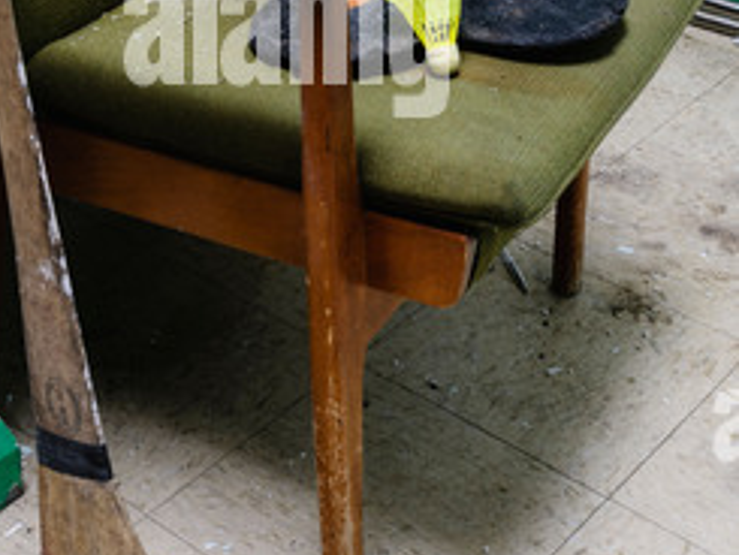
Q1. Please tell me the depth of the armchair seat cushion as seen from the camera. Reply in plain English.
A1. Looks like 1.77 m.

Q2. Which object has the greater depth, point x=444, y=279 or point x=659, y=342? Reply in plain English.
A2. It would be point x=659, y=342.

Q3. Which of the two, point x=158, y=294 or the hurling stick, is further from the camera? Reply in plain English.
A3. point x=158, y=294

